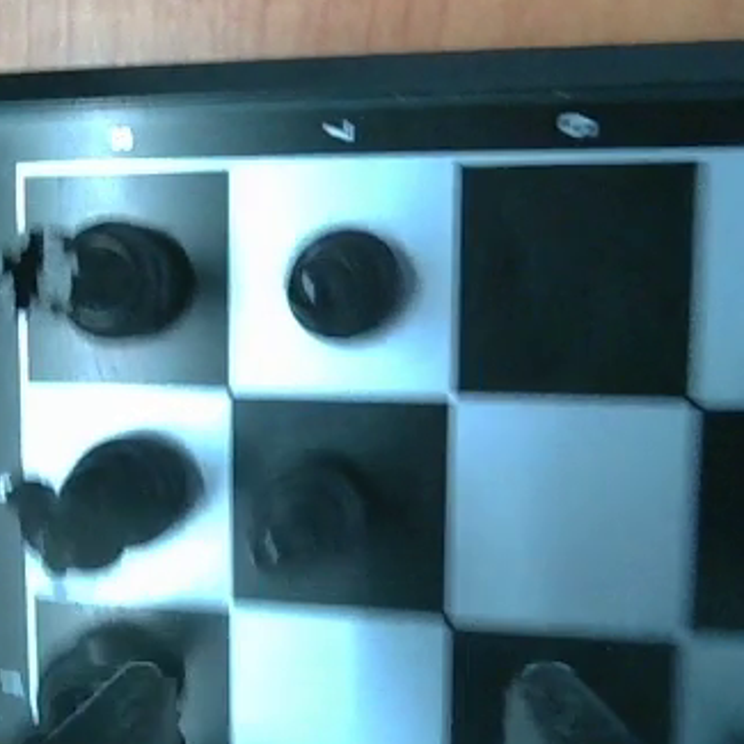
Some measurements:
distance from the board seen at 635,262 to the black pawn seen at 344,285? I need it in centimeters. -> My estimate is 3.8 centimeters.
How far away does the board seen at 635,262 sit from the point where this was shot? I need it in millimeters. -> 116 millimeters.
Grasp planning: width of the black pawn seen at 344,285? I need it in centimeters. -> 1.6 centimeters or so.
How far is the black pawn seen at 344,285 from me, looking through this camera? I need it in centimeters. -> The black pawn seen at 344,285 sits about 11.7 centimeters away.
